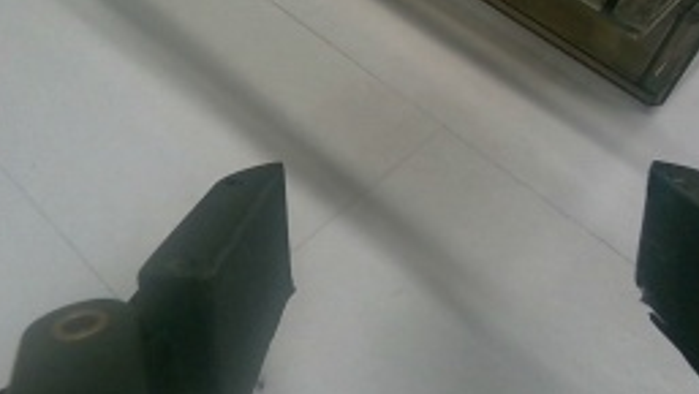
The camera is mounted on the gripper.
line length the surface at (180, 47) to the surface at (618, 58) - 13.4 cm
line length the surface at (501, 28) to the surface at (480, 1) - 1.5 cm
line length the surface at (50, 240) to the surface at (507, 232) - 11.0 cm
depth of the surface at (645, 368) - 13.3 cm
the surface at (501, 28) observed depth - 19.4 cm
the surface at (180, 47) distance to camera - 18.2 cm
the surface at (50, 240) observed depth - 14.6 cm
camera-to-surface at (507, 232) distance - 15.1 cm
